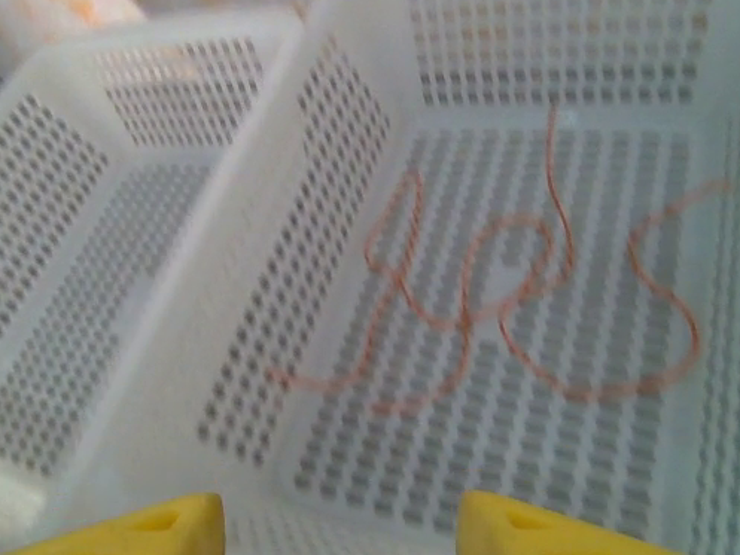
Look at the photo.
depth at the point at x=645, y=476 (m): 0.265
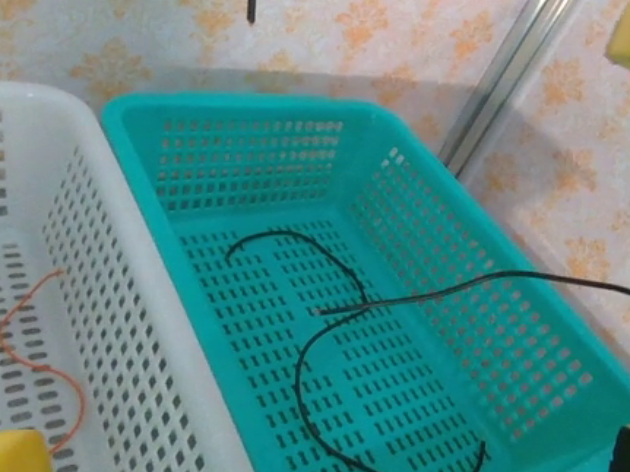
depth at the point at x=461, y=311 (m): 0.453
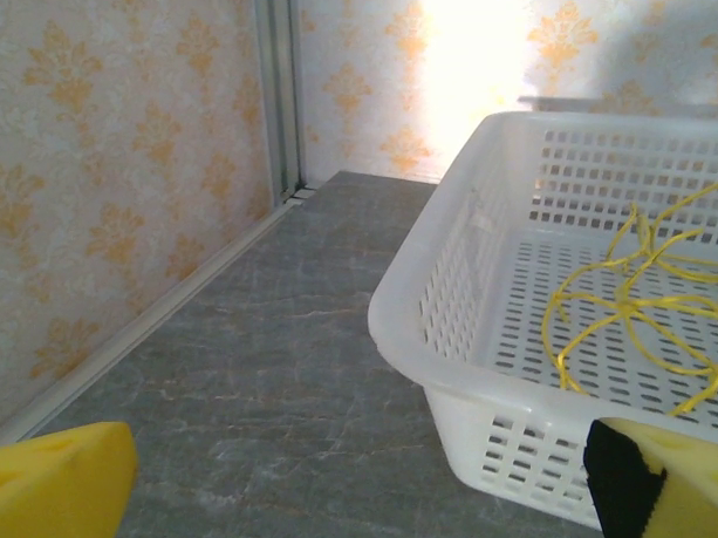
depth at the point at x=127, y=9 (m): 0.336
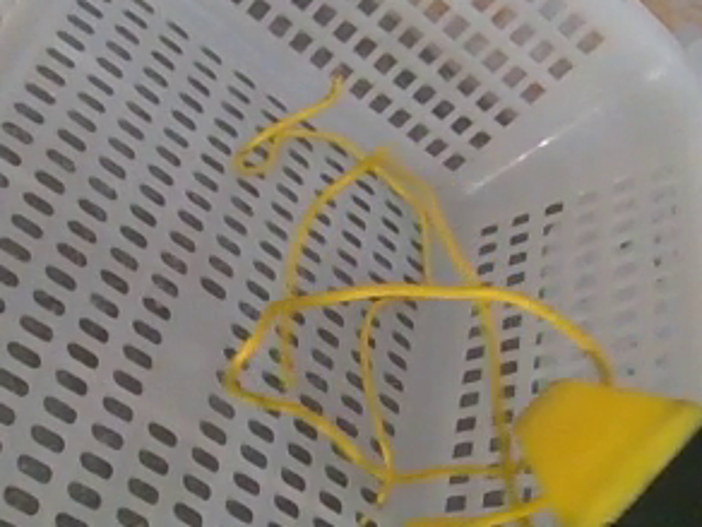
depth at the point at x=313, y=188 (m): 0.362
